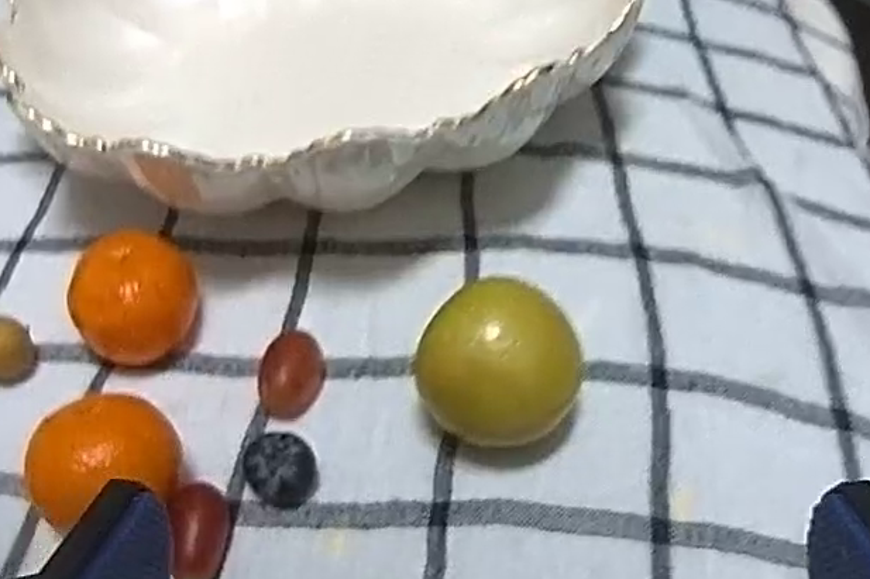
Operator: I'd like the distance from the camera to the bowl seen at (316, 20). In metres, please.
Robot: ~0.407 m
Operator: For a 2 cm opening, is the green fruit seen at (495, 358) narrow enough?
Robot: no
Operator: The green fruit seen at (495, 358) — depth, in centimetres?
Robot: ~22.7 cm
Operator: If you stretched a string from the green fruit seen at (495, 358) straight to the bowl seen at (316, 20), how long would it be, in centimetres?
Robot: ~24.2 cm
